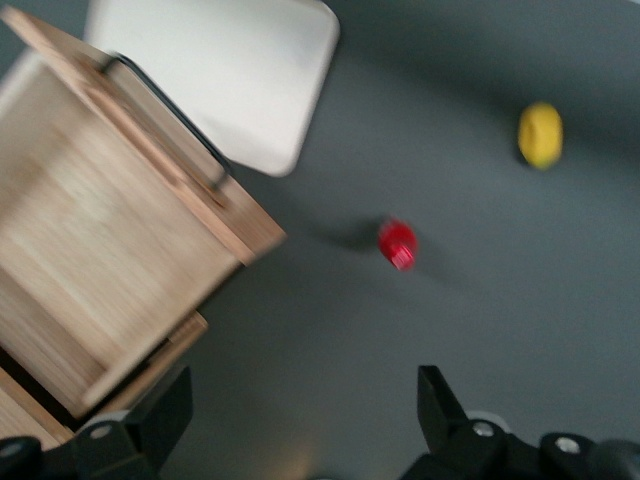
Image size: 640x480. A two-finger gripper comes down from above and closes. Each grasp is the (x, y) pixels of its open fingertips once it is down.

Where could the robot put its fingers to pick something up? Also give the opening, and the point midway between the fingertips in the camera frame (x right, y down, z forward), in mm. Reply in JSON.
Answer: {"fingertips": [[515, 155], [562, 111]], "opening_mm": 89, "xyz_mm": [318, -159, 568]}

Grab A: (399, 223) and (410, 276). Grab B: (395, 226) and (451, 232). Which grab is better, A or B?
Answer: A

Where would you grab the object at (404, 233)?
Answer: [[376, 241], [421, 253]]

